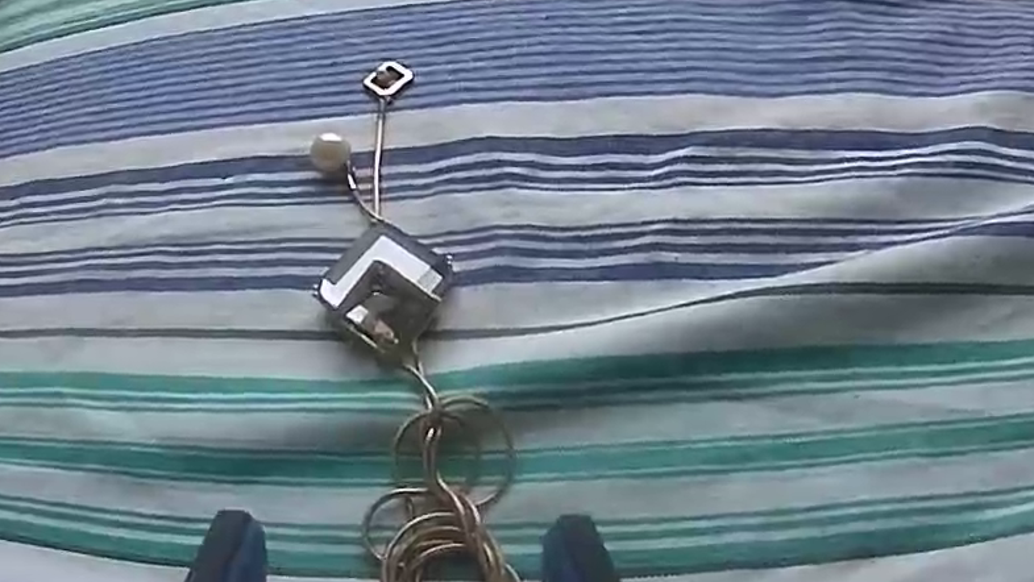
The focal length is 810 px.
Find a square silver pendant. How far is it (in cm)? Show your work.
Pixel: (386, 282)
Endpoints: (352, 337), (417, 239)
Size in the image = √((417 − 352)² + (337 − 239)²) = 118 px
Real size ≈ 2.9 cm
Depth = focal length × real size ÷ size in the image = 810 × 2.9 ÷ 118 = 19.9 cm
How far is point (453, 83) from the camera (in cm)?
23.3
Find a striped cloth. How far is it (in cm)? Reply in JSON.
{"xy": [964, 270], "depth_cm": 16.2}
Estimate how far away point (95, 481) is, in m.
0.191
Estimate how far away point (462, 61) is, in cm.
23.8
